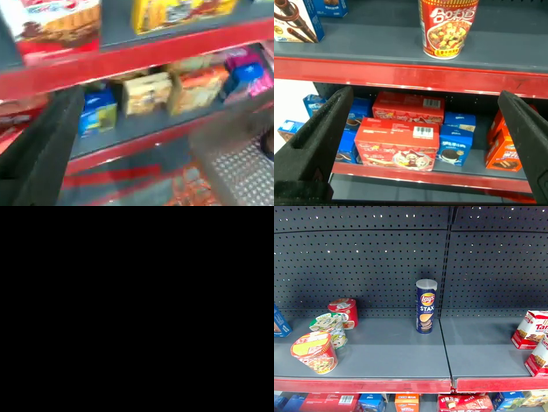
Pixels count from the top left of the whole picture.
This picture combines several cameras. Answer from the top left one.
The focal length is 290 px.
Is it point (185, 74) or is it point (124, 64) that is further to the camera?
point (185, 74)

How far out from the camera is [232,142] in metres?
0.523

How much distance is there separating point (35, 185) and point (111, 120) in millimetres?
672

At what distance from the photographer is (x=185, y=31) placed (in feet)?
1.488

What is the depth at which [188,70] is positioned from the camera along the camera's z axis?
0.738 meters

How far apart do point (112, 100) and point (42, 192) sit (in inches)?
23.66

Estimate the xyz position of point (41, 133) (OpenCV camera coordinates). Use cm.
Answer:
(-3.0, 1.0, 9.8)

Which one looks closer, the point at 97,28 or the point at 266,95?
the point at 97,28

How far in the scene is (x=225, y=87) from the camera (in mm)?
879

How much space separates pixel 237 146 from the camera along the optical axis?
1.707 ft

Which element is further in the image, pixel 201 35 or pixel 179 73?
pixel 179 73

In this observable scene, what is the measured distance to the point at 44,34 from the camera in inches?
13.56

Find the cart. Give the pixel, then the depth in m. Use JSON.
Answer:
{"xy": [272, 195], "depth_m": 0.490}

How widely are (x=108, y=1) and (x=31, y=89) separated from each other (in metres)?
0.176

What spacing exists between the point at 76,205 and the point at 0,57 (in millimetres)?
797

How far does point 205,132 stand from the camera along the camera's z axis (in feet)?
1.486

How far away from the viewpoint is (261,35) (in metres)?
0.520

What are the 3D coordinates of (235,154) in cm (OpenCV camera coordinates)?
(18.2, 9.5, 51.4)
